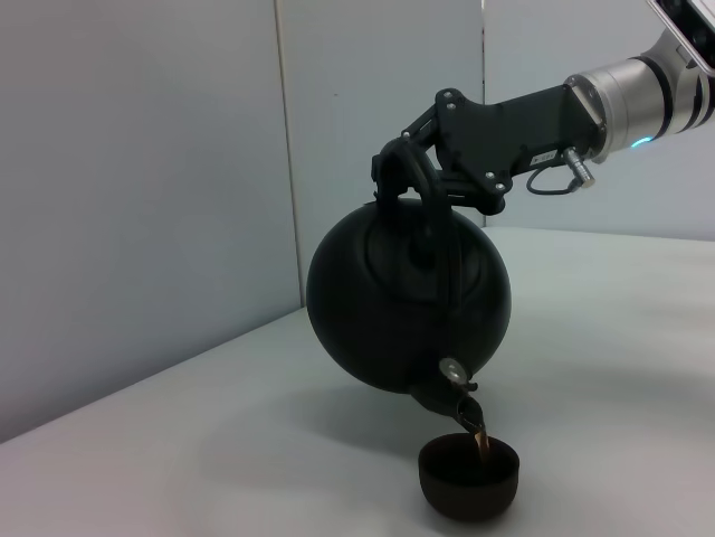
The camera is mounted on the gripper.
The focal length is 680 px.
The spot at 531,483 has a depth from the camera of 37.4 cm.
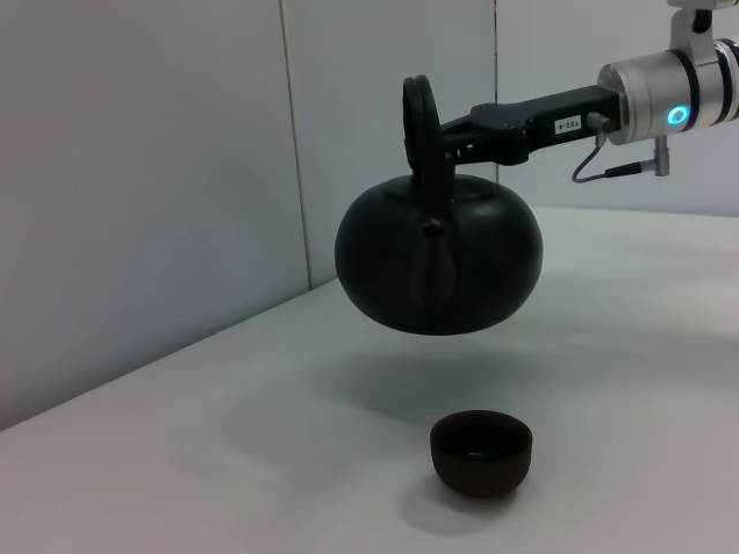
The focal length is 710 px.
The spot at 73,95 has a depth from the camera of 48.6 cm.
